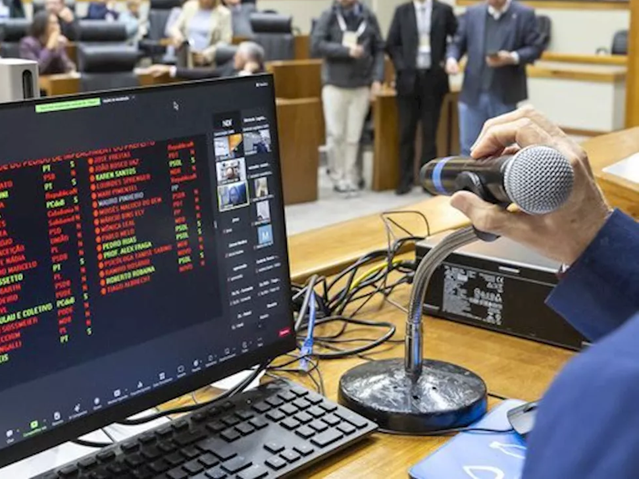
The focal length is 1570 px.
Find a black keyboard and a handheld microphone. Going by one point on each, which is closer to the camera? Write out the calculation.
Black keyboard: pixel (232, 439), depth ~ 160.1 cm
Handheld microphone: pixel (506, 177), depth ~ 141.6 cm
Comparison: 141.6 < 160.1
Closer to the camera: handheld microphone
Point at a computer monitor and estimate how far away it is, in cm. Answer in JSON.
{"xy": [49, 264], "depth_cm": 149.2}
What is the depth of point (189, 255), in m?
1.624
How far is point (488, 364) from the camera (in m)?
1.842
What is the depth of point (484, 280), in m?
1.965
